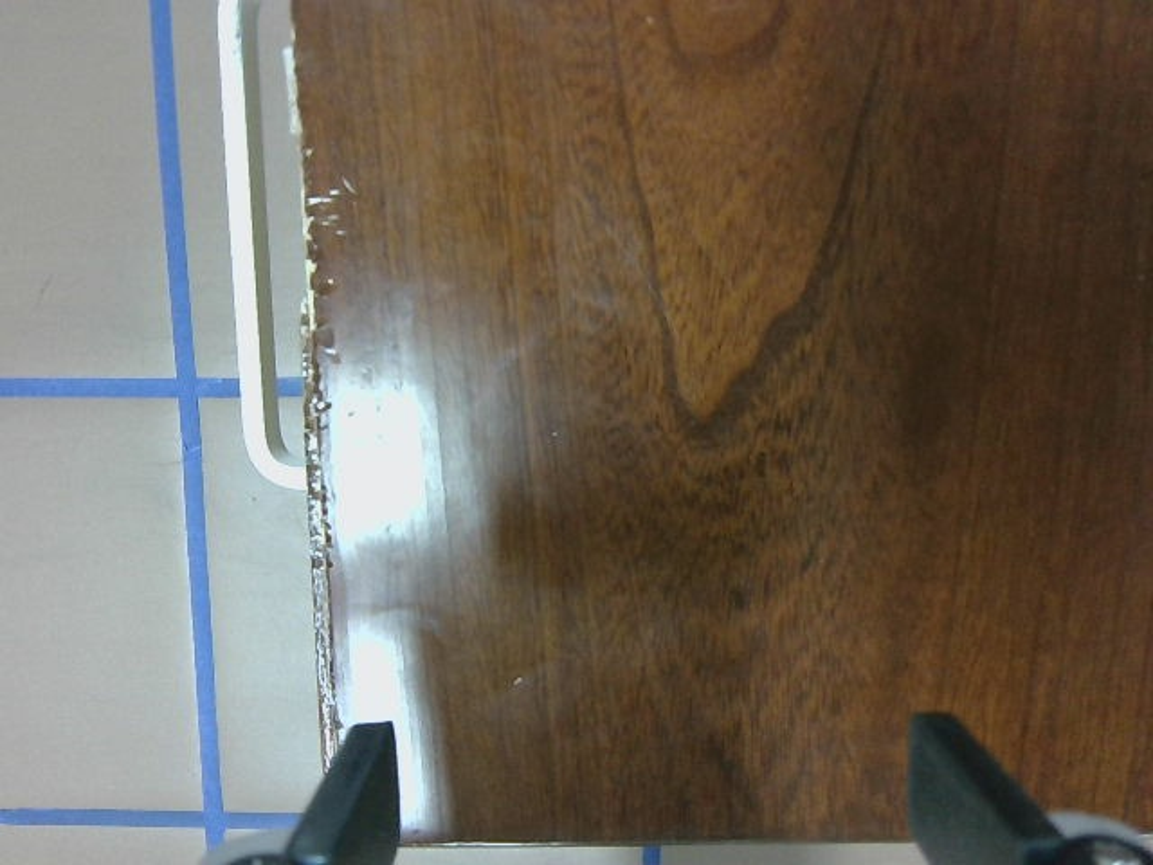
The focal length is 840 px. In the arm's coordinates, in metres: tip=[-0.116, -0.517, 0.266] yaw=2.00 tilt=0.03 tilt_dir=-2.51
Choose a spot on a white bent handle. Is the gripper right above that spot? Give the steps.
White bent handle: at (265, 449)
Where the gripper would land: (631, 630)
Offset right in the image ≈ -0.115 m
Offset up in the image ≈ 0.046 m
Image right, in the arm's axes = (cos(yaw), sin(yaw)) = (cos(2.00), sin(2.00)) = (-0.416, 0.909)
Image up, in the arm's axes = (-sin(yaw), cos(yaw)) = (-0.909, -0.416)
Move = offset right * image right + offset up * image up = -0.115 * (-0.416, 0.909) + 0.046 * (-0.909, -0.416) = (0.006, -0.124) m
Target = tip + move = (-0.116, -0.517) + (0.006, -0.124) = (-0.110, -0.641) m
Length of the move = sqrt(0.006^2 + (-0.124)^2) = 0.124 m
Lined up (within 0.02 m)? 0.124 >= 0.02, so no
